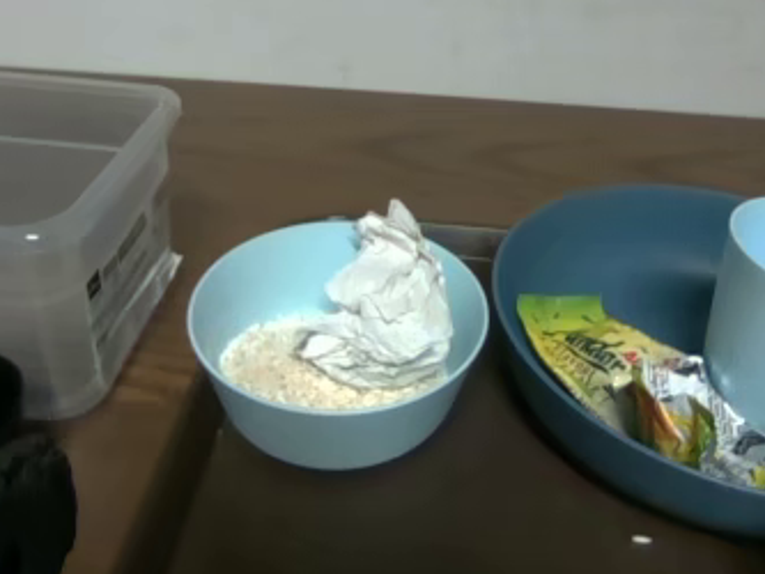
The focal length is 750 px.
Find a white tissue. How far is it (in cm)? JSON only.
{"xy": [377, 345], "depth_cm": 30.1}
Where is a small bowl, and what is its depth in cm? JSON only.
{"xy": [265, 278], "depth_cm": 33.9}
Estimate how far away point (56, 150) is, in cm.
36.7
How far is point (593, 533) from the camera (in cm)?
27.1
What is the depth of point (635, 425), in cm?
28.4
